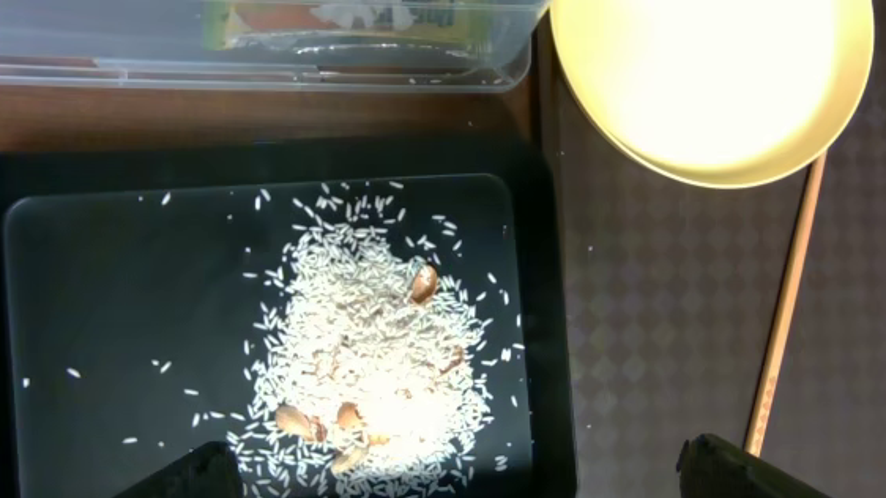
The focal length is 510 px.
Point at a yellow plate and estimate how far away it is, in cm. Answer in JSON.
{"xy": [716, 84], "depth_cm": 28.7}
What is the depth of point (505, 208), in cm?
27.1
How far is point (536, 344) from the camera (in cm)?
26.6
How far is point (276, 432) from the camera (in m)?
0.252
